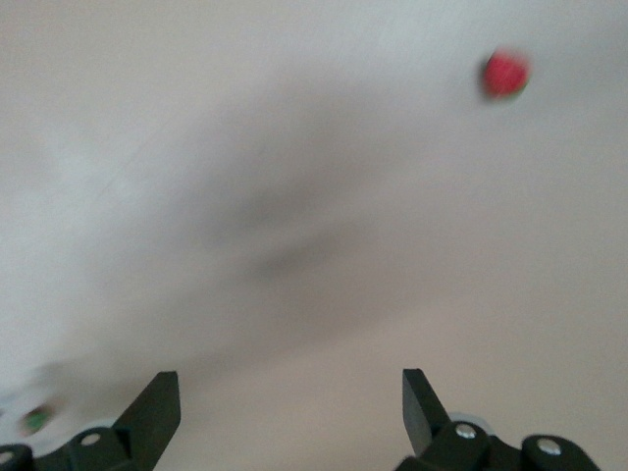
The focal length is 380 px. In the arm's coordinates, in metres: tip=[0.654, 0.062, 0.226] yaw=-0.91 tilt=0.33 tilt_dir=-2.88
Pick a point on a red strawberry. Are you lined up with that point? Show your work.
Red strawberry: at (506, 73)
Spot straight below the gripper: (334, 201)
Gap right in the image ≈ 0.139 m
Gap up in the image ≈ 0.119 m
Image right, in the arm's axes = (cos(yaw), sin(yaw)) = (cos(-0.91), sin(-0.91)) = (0.614, -0.790)
Image up, in the arm's axes = (-sin(yaw), cos(yaw)) = (0.790, 0.614)
Move = gap right × image right + gap up × image up = 0.139 × (0.614, -0.790) + 0.119 × (0.790, 0.614) = (0.179, -0.037) m
Target = tip + move = (0.654, 0.062) + (0.179, -0.037) = (0.833, 0.025) m
Distance to move = √(0.179² + (-0.037)²) = 0.183 m
Lined up (within 0.02 m)? 0.183 ≥ 0.02, so no
